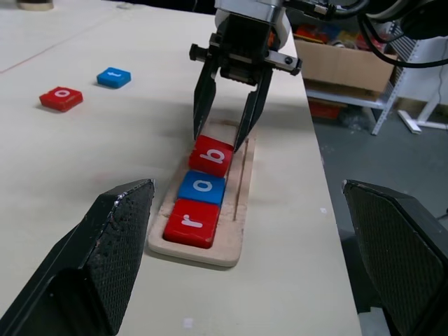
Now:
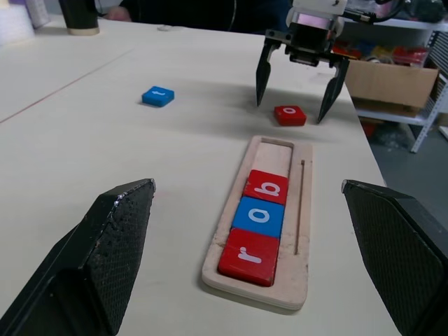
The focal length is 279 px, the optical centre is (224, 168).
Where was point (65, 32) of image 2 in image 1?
[15, 6]
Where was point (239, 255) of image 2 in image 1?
[183, 222]
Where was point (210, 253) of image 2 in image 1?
[156, 223]
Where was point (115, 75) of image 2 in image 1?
[70, 55]
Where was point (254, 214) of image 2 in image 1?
[198, 185]
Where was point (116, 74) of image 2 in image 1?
[71, 54]
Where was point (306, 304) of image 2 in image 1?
[240, 261]
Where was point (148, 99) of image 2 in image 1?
[104, 80]
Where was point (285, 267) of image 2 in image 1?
[224, 232]
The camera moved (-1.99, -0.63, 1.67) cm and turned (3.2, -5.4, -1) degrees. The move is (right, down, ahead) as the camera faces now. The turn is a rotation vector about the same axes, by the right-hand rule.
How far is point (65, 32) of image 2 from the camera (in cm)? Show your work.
In image 1: (15, 6)
Lens distortion: small
With the camera's turn undone = (15, 6) rotated by (-3.2, 5.4, 1) degrees = (61, 32)
Parallax in x = 61 − 65 = -4 px, too small to triangulate
Estimated depth ≈ 58.6 cm
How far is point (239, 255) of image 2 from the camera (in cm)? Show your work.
In image 1: (183, 222)
Lens distortion: small
With the camera's turn undone = (183, 222) rotated by (-3.2, 5.4, 1) degrees = (208, 237)
Parallax in x = 208 − 239 = -31 px
Pixels from centre = 208 − 224 = -16 px
Depth = (focal length × move right − pixels from centre × move ahead) ÷ parallax = (279 × (-1.99) − (-16) × 1.67) ÷ (-31) = (-555.21 − (-26.72)) ÷ (-31) = -528.49 ÷ (-31) = 17.0 cm
